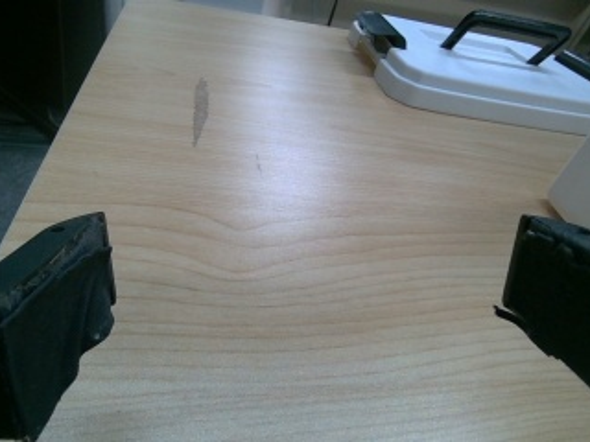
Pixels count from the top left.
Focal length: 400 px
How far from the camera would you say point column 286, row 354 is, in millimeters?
Depth: 142 millimeters.

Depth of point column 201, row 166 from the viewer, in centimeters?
It's about 21.5 centimeters away.

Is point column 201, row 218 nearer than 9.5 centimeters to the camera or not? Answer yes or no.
No

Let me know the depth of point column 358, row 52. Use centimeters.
42.5 centimeters.

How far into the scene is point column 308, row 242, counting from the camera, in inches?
7.5 inches from the camera.

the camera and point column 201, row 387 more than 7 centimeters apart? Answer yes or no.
Yes

